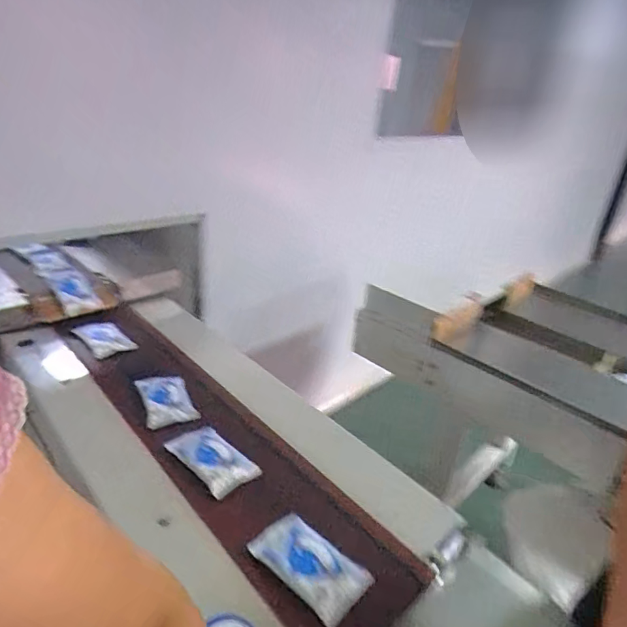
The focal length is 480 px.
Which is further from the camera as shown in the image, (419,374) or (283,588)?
(419,374)

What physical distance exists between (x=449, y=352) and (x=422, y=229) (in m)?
0.347

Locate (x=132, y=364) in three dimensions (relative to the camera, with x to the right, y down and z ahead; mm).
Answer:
(-372, 104, 976)

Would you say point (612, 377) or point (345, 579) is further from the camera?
point (612, 377)

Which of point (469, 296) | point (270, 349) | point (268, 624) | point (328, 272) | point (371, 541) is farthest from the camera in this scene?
point (270, 349)

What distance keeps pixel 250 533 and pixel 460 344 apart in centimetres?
88.9

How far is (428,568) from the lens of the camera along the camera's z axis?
25.18 inches

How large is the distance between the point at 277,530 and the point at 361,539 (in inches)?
4.71

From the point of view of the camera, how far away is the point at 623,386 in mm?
1180

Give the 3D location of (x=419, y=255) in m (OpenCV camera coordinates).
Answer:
(0.300, -0.165, 1.344)

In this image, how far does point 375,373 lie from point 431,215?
58.4 centimetres

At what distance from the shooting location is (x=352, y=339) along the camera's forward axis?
154.7 centimetres

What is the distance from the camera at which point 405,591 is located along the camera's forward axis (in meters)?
0.620

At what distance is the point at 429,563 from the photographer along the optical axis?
2.147 ft

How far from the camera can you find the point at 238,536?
65.1 centimetres

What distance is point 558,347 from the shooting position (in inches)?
52.10

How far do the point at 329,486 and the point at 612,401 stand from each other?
836 millimetres

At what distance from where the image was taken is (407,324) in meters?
1.330

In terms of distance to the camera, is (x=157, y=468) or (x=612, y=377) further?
(x=612, y=377)

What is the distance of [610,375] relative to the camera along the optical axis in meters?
1.194

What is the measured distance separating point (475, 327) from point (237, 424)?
0.859 meters

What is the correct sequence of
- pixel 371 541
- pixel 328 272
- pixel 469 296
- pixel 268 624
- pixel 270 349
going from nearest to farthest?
pixel 268 624
pixel 371 541
pixel 469 296
pixel 328 272
pixel 270 349

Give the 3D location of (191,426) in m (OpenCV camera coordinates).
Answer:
(-0.214, 0.199, 0.834)
